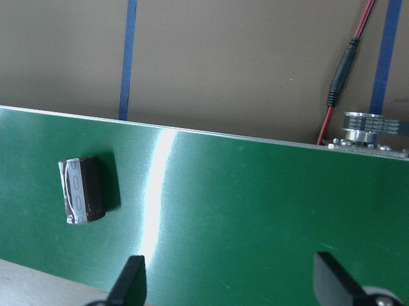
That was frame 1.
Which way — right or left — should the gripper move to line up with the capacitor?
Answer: left
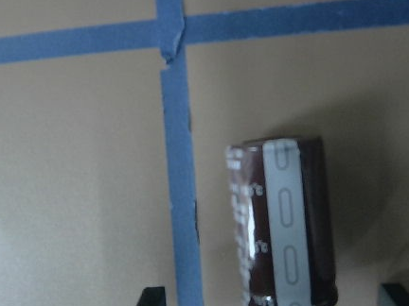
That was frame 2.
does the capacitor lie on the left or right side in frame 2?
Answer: right
